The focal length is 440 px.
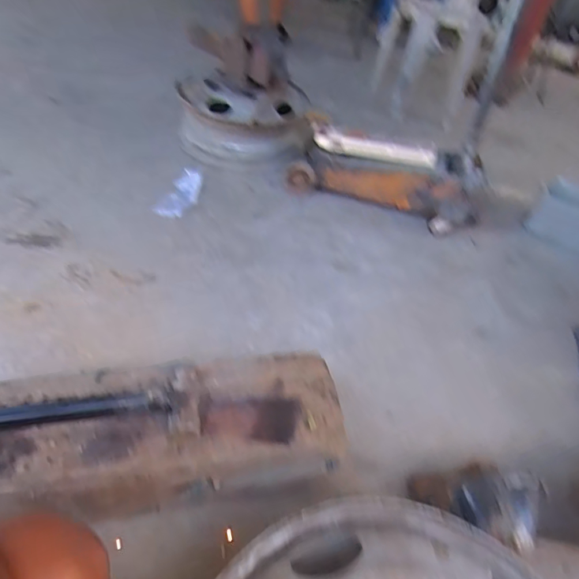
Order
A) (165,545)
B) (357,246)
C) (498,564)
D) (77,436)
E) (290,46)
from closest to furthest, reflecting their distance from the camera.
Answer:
1. (498,564)
2. (77,436)
3. (165,545)
4. (357,246)
5. (290,46)

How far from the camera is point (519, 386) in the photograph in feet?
2.95

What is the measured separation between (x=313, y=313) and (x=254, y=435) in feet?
1.39

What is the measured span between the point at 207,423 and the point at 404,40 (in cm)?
193.0

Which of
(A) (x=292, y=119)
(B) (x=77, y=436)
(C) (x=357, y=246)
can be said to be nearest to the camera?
(B) (x=77, y=436)

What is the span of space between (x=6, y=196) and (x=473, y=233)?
1248 mm

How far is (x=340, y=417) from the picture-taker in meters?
0.62

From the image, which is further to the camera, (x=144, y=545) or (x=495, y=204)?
(x=495, y=204)

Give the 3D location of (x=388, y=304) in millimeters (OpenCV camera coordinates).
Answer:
(231, 36, 1024)

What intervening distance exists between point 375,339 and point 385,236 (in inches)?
14.88

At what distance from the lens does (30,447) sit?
523 millimetres

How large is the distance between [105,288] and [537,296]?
1.03 meters

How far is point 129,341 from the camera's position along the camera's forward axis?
34.55 inches

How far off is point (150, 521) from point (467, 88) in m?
1.94

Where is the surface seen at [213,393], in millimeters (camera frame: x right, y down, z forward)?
(-103, 142, 598)

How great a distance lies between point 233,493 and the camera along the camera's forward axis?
2.166 feet

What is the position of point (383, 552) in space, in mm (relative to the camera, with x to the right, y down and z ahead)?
(94, 265, 443)

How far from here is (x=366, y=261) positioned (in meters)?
1.14

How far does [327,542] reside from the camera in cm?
47.3

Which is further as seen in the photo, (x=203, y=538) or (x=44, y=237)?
(x=44, y=237)

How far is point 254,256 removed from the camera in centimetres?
105.7

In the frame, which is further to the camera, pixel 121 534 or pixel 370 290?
pixel 370 290

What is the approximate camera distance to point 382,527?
47.9 centimetres
